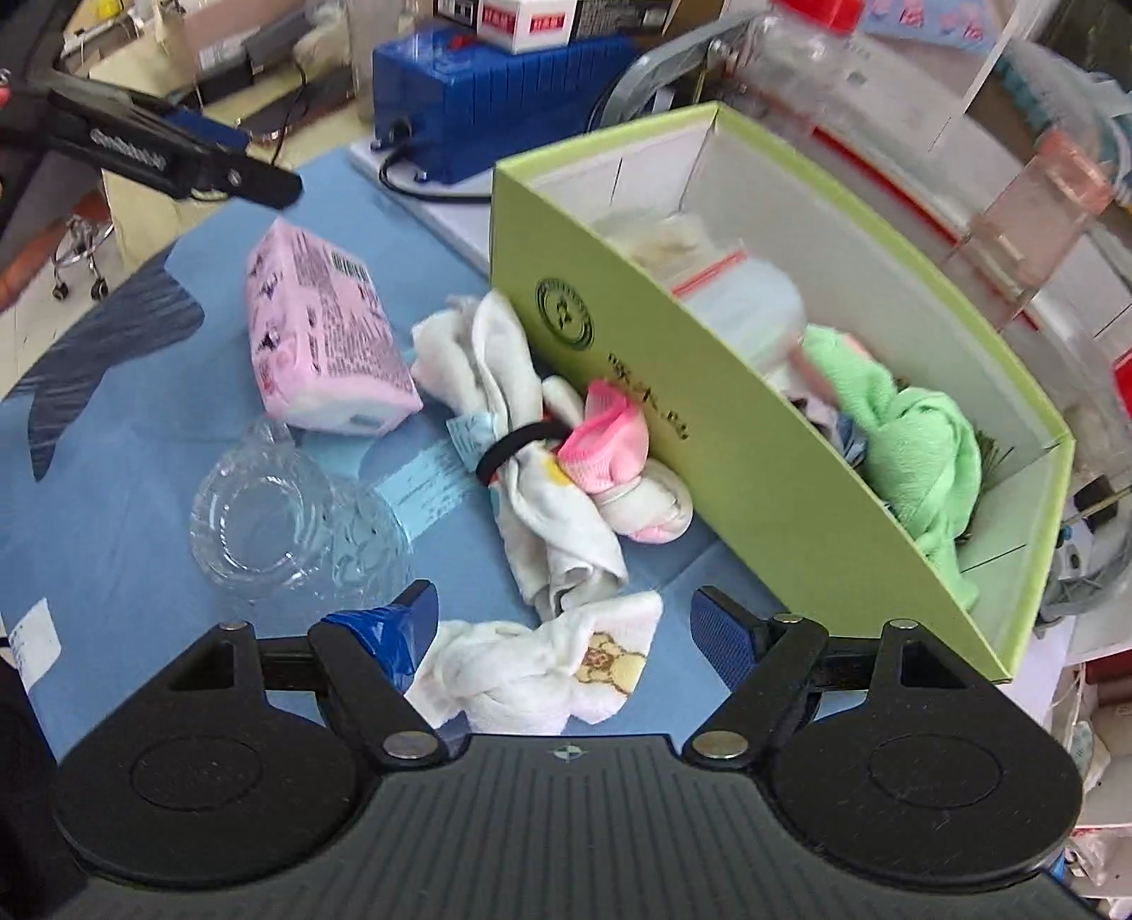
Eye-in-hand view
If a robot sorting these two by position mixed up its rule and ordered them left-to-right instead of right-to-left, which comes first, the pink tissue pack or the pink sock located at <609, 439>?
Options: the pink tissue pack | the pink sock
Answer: the pink tissue pack
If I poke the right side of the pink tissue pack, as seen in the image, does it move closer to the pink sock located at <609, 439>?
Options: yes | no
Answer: no
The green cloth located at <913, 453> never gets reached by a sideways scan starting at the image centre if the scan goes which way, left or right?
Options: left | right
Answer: left
